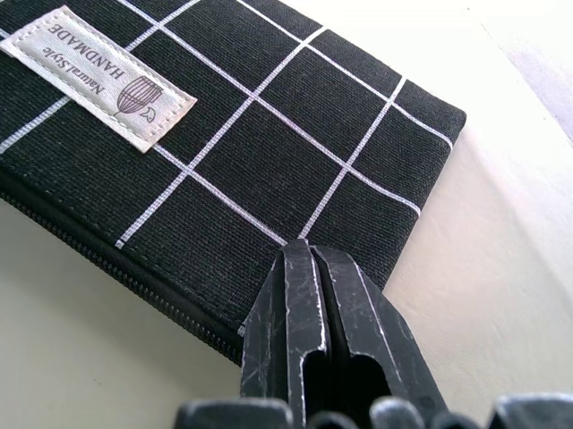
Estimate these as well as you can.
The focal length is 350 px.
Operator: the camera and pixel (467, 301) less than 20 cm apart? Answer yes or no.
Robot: Yes.
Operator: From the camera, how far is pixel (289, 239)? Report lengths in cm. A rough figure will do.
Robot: 10 cm.
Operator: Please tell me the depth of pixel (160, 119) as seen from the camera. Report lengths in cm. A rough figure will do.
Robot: 11 cm.
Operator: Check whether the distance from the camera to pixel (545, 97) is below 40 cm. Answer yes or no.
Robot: Yes.
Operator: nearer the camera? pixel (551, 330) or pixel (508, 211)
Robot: Pixel (551, 330).
